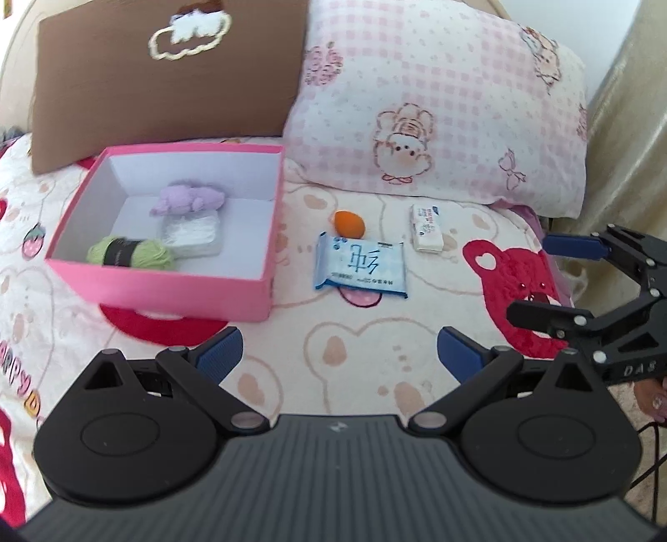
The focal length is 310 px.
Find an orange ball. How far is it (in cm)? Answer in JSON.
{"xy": [349, 223], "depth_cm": 43.5}
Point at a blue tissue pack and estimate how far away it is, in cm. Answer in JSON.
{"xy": [361, 267], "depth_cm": 41.3}
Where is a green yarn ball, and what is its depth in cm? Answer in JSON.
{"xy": [136, 256], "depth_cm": 31.2}
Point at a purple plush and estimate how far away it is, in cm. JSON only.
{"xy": [190, 199], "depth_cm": 39.8}
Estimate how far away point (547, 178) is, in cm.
50.4
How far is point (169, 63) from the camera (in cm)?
39.7
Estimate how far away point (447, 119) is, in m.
0.468
